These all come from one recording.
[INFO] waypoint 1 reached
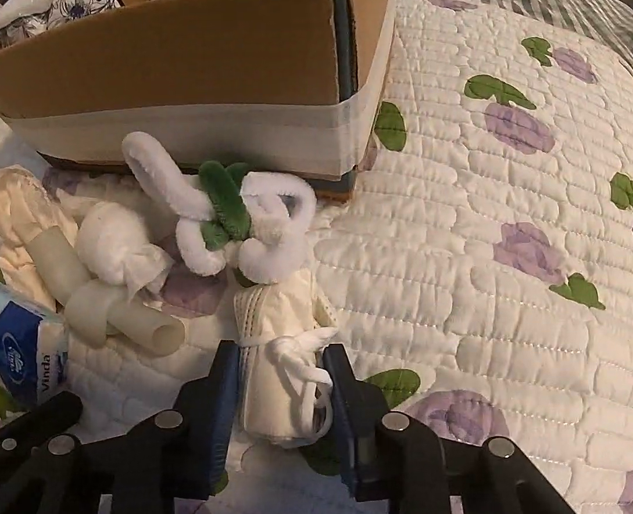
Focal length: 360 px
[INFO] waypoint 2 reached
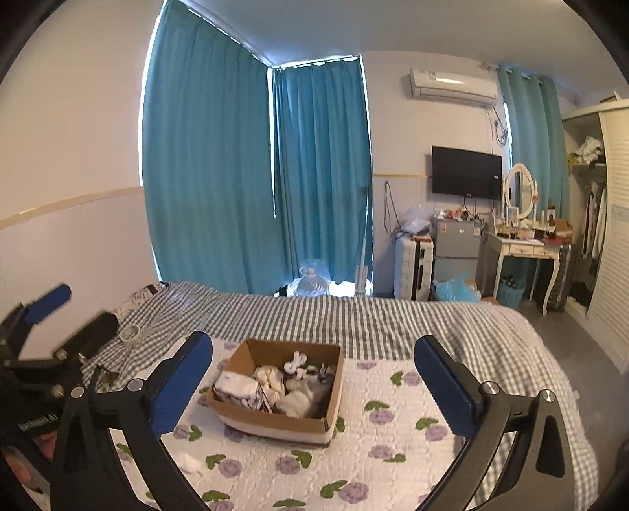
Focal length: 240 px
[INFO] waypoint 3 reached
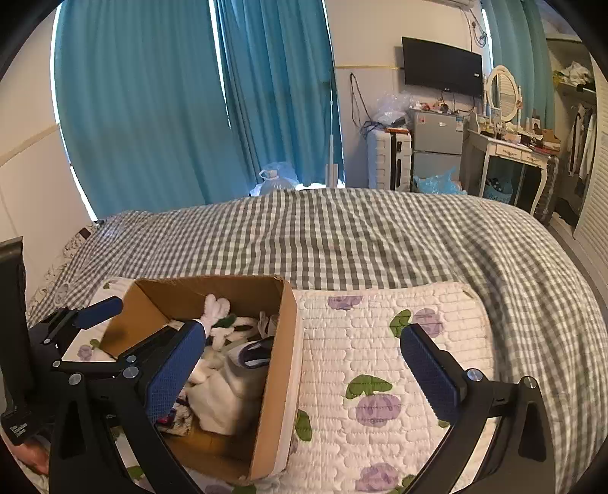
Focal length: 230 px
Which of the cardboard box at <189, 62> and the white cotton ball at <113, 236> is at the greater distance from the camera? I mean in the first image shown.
The white cotton ball

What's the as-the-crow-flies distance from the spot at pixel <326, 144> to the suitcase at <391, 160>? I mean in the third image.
27.2 inches

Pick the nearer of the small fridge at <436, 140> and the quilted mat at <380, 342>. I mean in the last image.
The quilted mat

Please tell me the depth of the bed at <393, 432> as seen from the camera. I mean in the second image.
14.1 inches

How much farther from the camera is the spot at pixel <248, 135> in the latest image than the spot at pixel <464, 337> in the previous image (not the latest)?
53.9 inches

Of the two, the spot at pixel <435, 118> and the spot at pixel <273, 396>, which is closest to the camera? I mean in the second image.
The spot at pixel <273, 396>

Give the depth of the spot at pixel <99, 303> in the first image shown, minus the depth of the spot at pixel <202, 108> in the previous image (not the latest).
-41.3 inches

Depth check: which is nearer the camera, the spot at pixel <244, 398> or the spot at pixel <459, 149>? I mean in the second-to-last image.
The spot at pixel <244, 398>

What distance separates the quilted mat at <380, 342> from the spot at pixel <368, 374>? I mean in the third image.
1.8 inches

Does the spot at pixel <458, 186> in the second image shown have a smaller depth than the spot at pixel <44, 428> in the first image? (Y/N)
N

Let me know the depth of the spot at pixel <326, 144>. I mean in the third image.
75.1 inches

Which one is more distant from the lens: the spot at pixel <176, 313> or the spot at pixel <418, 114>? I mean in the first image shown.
The spot at pixel <418, 114>

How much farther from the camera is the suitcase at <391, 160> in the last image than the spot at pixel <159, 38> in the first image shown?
53.6 inches

